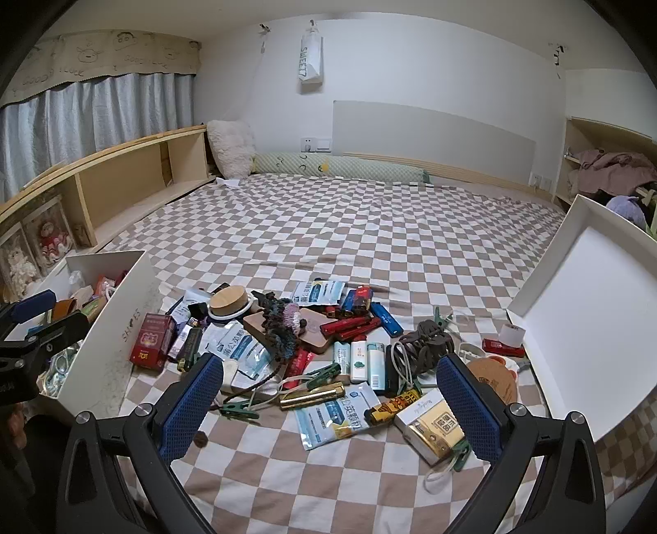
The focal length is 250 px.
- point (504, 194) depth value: 41 in.
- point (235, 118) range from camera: 47 in.
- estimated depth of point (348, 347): 14 in.
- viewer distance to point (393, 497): 7 in.
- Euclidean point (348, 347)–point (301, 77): 49 in.
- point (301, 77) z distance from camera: 37 in.
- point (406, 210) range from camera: 32 in.
